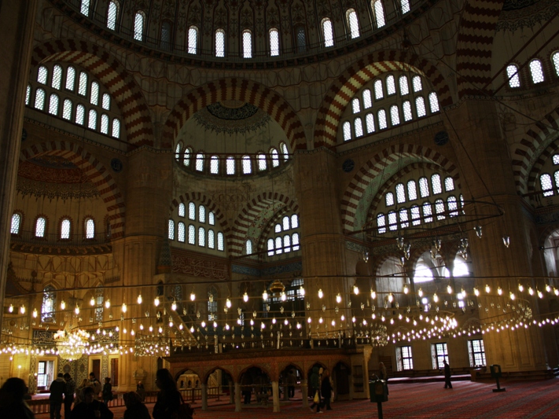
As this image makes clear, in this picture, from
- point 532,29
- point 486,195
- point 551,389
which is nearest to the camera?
point 551,389

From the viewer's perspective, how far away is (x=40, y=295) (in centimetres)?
2185

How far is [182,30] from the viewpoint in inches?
855

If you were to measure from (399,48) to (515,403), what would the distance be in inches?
546

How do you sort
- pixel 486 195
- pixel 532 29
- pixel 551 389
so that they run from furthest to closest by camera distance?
pixel 532 29, pixel 486 195, pixel 551 389

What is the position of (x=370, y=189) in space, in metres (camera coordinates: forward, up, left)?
(23.95, 0.88, -4.10)

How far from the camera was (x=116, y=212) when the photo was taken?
19814mm

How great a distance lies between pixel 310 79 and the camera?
21768 mm

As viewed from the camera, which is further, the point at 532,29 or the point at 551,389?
the point at 532,29

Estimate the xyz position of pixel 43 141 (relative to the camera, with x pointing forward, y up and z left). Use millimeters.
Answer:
(17966, 2312, 7970)

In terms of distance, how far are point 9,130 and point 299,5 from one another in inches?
770

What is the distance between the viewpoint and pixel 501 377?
1591 cm

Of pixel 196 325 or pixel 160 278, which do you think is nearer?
pixel 160 278

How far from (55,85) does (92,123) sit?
1.84 meters

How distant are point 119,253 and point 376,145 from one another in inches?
422

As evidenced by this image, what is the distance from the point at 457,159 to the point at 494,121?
1.67 meters

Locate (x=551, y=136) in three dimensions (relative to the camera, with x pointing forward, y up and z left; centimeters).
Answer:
(2118, 291, -1081)

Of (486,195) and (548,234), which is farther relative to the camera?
(548,234)

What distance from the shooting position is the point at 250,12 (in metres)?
22.5

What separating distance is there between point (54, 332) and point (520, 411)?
18482 mm

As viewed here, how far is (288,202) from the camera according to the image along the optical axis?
26.0 m

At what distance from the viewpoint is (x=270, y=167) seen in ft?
88.2

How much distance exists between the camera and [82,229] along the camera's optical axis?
22.8 metres
